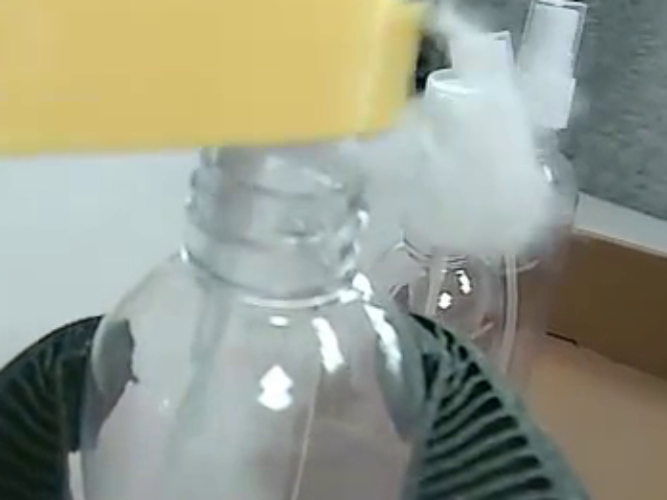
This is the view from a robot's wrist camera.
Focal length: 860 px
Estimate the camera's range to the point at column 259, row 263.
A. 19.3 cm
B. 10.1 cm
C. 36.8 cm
B. 10.1 cm
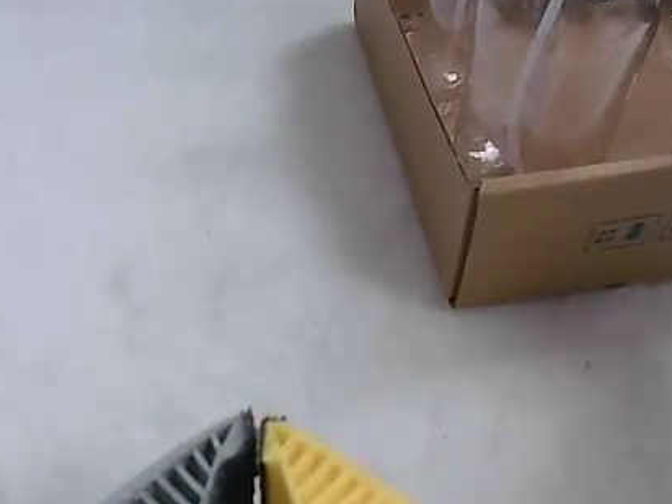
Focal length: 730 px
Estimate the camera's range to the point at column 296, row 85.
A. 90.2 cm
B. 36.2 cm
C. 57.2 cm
B. 36.2 cm
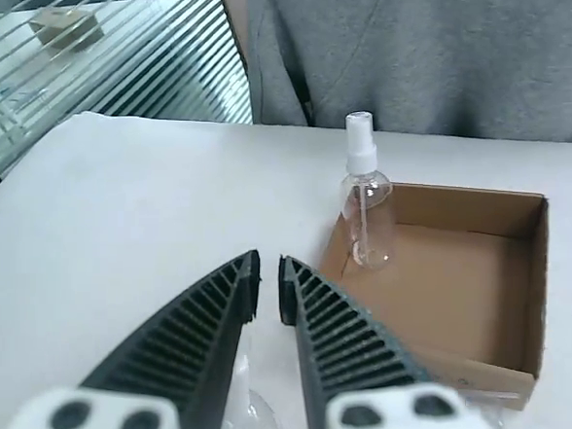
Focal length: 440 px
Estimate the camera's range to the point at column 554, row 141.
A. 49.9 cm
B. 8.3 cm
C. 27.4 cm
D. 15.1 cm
A. 49.9 cm
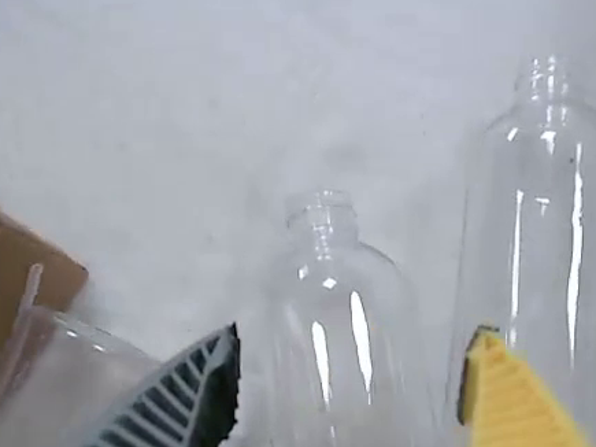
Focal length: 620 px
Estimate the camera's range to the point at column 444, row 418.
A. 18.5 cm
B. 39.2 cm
A. 18.5 cm
